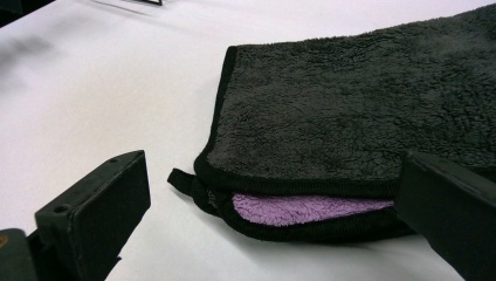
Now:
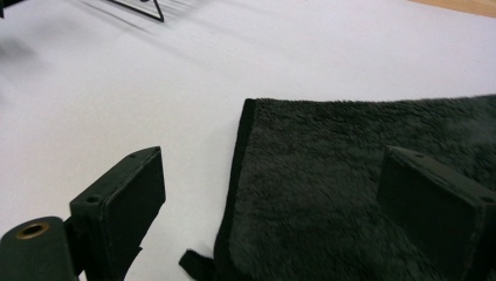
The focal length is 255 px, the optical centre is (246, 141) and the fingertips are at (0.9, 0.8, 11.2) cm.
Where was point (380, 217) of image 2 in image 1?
[349, 121]
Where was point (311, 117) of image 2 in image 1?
[289, 53]
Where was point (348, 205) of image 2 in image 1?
[319, 115]
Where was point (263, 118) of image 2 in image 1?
[244, 60]
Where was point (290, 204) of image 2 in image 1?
[266, 121]
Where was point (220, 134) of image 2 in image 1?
[210, 83]
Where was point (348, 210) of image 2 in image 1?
[318, 119]
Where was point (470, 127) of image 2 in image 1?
[443, 41]
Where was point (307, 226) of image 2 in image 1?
[280, 136]
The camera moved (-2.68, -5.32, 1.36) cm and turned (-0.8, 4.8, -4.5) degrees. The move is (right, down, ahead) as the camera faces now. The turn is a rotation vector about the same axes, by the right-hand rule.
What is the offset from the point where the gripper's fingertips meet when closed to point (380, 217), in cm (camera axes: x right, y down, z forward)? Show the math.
Same point in image 1: (349, 121)
Lens distortion: small
Corrected for the turn = (349, 121) rotated by (0.8, -4.8, 4.5) degrees = (326, 125)
Parallax in y = 125 - 217 = -92 px
Pixels from centre = 125 - 141 = -16 px
Depth = (focal length * move down - pixels from centre * move ahead) / parallax = (255 * (-5.32) - (-16) * 1.36) / (-92) = (-1356.6 - (-21.76)) / (-92) = -1334.84 / (-92) = 14.5 cm
Right of the camera = (x - centre x) * depth / focal length = (380 - 246) * 14.5 / 255 = 7.6 cm
Down from the camera = (y - centre y) * depth / focal length = (217 - 141) * 14.5 / 255 = 4.3 cm
From the fingertips = (right, down, depth) - fingertips = (7.6, 4.3, 14.5) - (0.9, 0.8, 11.2) = (6.7, 3.5, 3.3) cm
Would the fingertips close on that exact spot? no
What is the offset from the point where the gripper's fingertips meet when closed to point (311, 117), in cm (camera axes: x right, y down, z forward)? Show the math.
Same point in image 1: (289, 53)
Lens distortion: small
Corrected for the turn = (289, 53) rotated by (0.8, -4.8, 4.5) degrees = (274, 53)
Parallax in y = 53 - 117 = -64 px
Pixels from centre = 53 - 141 = -88 px
Depth = (focal length * move down - pixels from centre * move ahead) / parallax = (255 * (-5.32) - (-88) * 1.36) / (-64) = (-1356.6 - (-119.68)) / (-64) = -1236.92 / (-64) = 19.3 cm
Right of the camera = (x - centre x) * depth / focal length = (311 - 246) * 19.3 / 255 = 4.9 cm
Down from the camera = (y - centre y) * depth / focal length = (117 - 141) * 19.3 / 255 = -1.8 cm
From the fingertips = (right, down, depth) - fingertips = (4.9, -1.8, 19.3) - (0.9, 0.8, 11.2) = (4.0, -2.6, 8.1) cm
Would the fingertips close on that exact spot? no
